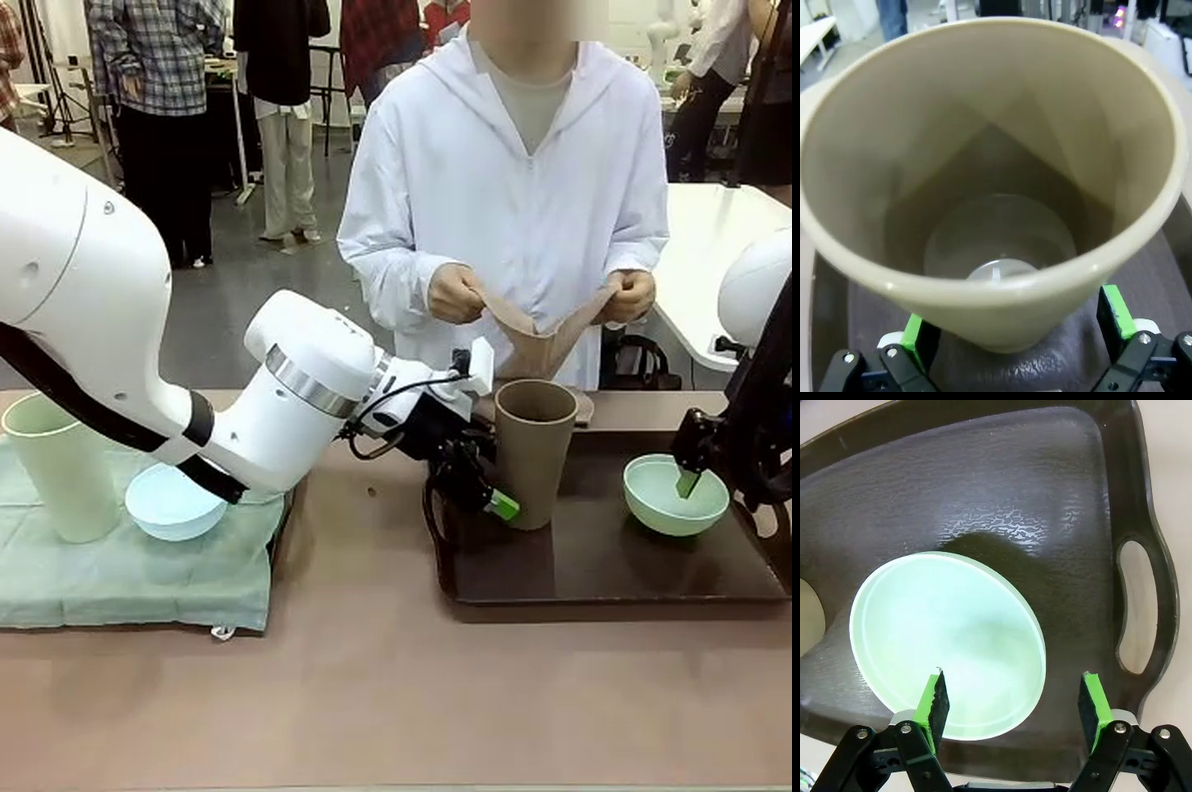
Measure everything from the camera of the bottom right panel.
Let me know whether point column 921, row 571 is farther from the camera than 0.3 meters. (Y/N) N
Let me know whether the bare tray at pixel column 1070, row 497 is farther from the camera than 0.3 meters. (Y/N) N
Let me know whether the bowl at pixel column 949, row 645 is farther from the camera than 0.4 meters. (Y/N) N
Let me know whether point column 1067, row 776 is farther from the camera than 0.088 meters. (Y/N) Y
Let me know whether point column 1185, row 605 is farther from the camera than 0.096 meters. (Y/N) Y
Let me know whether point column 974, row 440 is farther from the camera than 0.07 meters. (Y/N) Y
